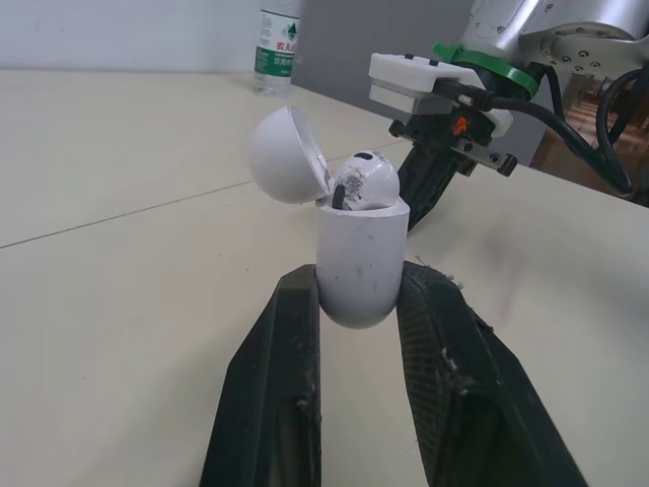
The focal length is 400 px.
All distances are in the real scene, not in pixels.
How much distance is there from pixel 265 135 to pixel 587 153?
0.213m

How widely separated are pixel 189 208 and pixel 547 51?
0.866ft

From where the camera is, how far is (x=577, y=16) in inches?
9.07

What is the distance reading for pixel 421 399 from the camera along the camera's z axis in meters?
0.072

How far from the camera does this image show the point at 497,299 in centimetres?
27.2

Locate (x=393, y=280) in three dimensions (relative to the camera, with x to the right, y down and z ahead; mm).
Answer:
(15, 7, 86)

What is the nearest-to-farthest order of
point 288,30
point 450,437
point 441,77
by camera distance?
1. point 450,437
2. point 441,77
3. point 288,30

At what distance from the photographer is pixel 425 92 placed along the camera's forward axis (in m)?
0.219

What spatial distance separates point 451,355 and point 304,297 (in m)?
0.029

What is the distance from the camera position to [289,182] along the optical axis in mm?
83

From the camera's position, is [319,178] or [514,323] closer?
[319,178]

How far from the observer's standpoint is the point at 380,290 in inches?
3.36

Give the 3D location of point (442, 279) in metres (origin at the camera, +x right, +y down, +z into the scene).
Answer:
(0.024, 0.007, 0.083)

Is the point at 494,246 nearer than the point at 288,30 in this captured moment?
Yes

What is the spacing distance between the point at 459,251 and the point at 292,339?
0.904 ft

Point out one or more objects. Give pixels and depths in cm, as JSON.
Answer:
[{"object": "earbud case", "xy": [356, 265], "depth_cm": 8.3}]

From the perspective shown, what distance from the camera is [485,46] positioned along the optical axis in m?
0.259

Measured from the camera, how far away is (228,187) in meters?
0.333
